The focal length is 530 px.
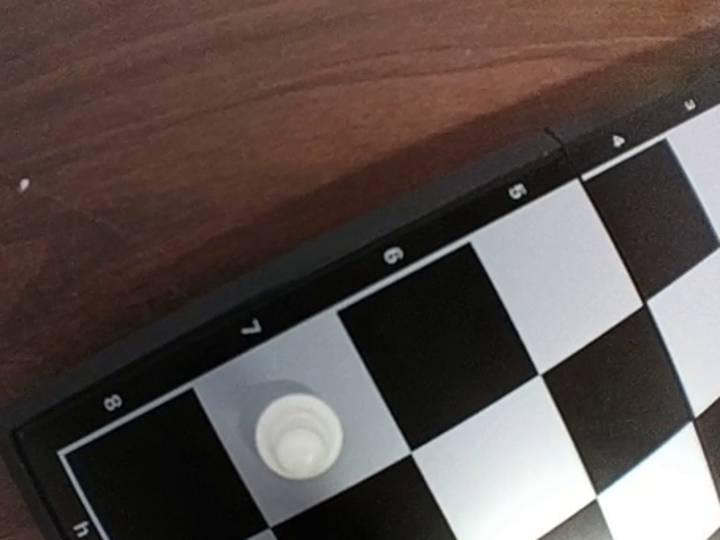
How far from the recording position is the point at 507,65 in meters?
0.14

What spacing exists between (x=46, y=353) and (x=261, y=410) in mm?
57

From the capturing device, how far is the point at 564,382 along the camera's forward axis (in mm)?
106

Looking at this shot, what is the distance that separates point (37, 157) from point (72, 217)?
0.83 inches

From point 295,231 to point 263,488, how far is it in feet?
0.19

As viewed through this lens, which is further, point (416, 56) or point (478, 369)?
point (416, 56)

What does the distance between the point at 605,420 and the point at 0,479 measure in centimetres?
14.4

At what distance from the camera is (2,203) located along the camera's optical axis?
115 mm

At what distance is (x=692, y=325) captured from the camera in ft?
0.37

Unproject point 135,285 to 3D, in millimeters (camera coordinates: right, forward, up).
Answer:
(-52, 115, -3)

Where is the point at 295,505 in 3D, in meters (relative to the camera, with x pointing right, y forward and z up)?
(-0.012, 0.096, -0.046)

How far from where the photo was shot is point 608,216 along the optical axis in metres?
0.11

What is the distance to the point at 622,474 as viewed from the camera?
0.10 m

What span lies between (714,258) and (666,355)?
0.03 meters

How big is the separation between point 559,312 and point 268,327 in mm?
61

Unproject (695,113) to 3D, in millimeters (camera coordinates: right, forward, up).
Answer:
(93, 124, 45)

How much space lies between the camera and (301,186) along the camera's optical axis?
124mm

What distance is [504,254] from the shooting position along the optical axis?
10.9 centimetres

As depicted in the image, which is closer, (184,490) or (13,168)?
(184,490)

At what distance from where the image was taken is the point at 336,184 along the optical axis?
12.5cm
